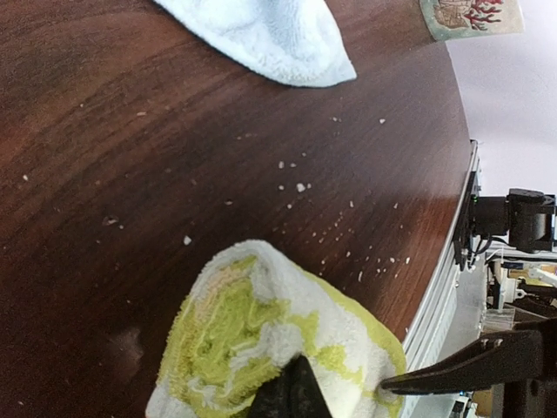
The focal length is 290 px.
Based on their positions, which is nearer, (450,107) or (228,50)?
(228,50)

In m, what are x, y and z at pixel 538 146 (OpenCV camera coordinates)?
(0.519, -0.146, 0.438)

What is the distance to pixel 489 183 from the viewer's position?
578 millimetres

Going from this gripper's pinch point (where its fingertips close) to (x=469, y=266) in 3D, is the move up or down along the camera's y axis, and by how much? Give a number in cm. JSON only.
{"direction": "down", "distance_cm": 3.0}

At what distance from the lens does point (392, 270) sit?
0.21m

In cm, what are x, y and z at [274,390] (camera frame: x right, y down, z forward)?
(-0.3, 4.7, 7.0)

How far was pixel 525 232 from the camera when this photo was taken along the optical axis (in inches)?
12.60

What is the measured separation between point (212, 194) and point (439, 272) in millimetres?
302

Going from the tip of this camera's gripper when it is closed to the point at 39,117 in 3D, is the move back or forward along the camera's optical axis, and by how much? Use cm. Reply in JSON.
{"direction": "back", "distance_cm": 3.2}

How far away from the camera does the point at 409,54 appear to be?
253mm

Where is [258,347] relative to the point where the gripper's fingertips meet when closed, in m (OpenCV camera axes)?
(-0.009, -0.016, -0.016)

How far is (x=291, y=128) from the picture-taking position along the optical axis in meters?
0.13

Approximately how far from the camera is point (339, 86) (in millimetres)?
161

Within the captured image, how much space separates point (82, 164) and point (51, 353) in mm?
58

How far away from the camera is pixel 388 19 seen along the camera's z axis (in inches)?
8.77

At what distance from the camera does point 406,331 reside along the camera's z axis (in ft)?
0.80

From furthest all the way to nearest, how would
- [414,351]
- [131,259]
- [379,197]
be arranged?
[414,351] → [379,197] → [131,259]

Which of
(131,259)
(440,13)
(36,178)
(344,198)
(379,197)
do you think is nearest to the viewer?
(36,178)

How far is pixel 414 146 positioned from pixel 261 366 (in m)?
0.24

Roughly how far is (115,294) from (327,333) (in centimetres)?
7.0

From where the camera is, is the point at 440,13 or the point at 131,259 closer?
the point at 131,259

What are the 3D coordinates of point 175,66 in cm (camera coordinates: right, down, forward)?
(-4.0, -5.4, 9.1)

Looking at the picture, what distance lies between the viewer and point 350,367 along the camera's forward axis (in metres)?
0.10

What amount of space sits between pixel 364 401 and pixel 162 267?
10.4 centimetres

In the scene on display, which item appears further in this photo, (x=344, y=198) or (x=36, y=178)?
(x=344, y=198)

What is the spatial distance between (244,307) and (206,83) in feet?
0.27

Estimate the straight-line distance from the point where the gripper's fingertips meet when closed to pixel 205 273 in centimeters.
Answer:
4.5
